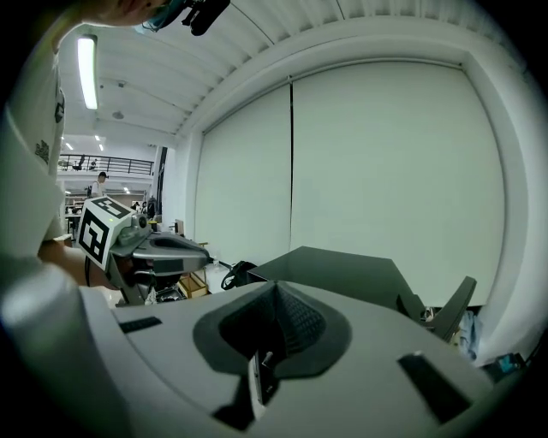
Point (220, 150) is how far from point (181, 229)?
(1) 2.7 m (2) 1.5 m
(2)
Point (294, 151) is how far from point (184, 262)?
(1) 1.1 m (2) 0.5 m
(1)
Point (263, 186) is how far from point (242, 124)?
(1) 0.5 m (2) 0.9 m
(2)
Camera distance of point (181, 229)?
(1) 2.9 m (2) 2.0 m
(2)
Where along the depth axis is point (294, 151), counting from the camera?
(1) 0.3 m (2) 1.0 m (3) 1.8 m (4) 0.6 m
(2)
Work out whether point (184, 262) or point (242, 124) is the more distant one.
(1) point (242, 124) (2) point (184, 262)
(1)
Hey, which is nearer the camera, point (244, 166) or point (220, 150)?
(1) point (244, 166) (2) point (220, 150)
(1)
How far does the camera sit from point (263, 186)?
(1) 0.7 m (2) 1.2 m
(2)
